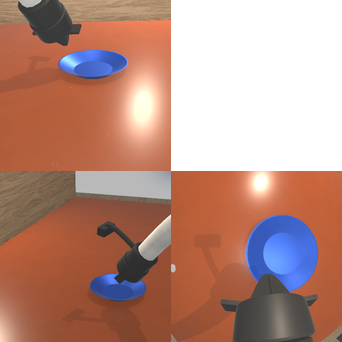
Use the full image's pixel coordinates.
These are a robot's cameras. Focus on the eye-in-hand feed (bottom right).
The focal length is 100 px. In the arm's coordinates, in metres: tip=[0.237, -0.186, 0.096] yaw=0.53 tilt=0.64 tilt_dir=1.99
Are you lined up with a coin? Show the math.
Coin: pixel (173, 268)
Going straight down, the gripper lands at: (261, 270)
Gap right in the image ≈ -0.233 m
Gap up in the image ≈ -0.012 m (measured parallel to the ground, though from here the point appears above the landing spot)
Image right, in the arm's axes = (cos(yaw), sin(yaw)) = (cos(0.53), sin(0.53)) = (0.863, 0.506)
Image up, in the arm's axes = (-sin(yaw), cos(yaw)) = (-0.506, 0.863)
Move = gap right × image right + gap up × image up = -0.233 × (0.863, 0.506) + (-0.012) × (-0.506, 0.863) = (-0.195, -0.128) m
New position = tip + move = (0.237, -0.186) + (-0.195, -0.128) = (0.042, -0.314) m
Distance to move = √((-0.195)² + (-0.128)²) = 0.233 m
Lined up (within 0.02 m)? 0.233 ≥ 0.02, so no
